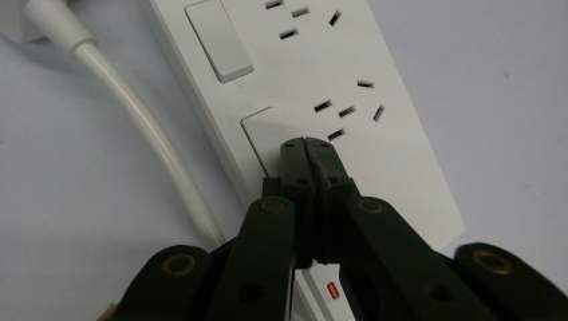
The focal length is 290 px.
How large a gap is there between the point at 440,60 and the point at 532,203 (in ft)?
0.366

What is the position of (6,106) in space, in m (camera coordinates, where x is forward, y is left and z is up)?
(0.103, 0.099, 0.020)

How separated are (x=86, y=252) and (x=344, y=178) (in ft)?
0.325

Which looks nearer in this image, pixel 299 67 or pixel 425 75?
pixel 299 67

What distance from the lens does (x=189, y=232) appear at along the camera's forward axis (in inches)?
4.69

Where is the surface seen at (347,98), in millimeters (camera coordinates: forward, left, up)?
(120, -26, 26)

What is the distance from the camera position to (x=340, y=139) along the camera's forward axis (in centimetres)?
11.8

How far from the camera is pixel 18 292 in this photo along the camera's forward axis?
0.329 feet

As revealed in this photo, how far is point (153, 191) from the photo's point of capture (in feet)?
0.381

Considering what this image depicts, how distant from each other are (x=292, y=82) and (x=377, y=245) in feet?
0.241

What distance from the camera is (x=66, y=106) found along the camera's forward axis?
0.109 m

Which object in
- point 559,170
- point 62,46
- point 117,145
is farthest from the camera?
point 559,170

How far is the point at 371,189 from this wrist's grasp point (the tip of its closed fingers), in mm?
30

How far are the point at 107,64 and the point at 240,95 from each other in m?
0.044

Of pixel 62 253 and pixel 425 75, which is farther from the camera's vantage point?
pixel 425 75

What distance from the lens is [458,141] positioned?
17.0cm

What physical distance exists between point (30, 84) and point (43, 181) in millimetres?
36

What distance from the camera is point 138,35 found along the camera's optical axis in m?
0.119

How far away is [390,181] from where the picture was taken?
0.124 meters

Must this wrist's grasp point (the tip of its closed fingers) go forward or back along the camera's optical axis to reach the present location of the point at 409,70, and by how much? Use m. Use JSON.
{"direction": "forward", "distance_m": 0.051}

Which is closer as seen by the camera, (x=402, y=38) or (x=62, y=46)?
(x=62, y=46)

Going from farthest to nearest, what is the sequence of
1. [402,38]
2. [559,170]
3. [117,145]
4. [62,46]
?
[559,170] → [402,38] → [117,145] → [62,46]

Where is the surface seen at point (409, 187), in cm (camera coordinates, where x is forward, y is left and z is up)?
(12.7, -5.5, -1.2)

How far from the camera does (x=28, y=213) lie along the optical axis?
4.05 inches

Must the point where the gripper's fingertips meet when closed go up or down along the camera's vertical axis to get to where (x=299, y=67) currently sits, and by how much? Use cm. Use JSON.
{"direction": "up", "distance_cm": 3.9}

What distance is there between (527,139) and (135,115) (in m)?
0.228

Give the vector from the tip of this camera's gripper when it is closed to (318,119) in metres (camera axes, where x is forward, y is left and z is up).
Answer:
(0.004, -0.004, 0.018)
